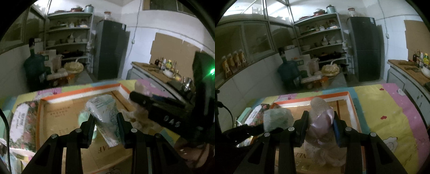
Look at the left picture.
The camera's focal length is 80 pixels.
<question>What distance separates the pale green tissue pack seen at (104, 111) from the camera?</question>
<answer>about 0.106 m</answer>
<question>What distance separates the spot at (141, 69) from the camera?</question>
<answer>about 0.932 m</answer>
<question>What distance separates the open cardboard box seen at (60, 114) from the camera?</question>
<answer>about 0.199 m</answer>
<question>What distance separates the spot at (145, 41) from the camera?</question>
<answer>about 1.276 m</answer>
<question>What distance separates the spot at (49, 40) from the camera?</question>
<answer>about 1.114 m</answer>
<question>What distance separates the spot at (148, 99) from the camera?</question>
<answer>about 0.109 m</answer>
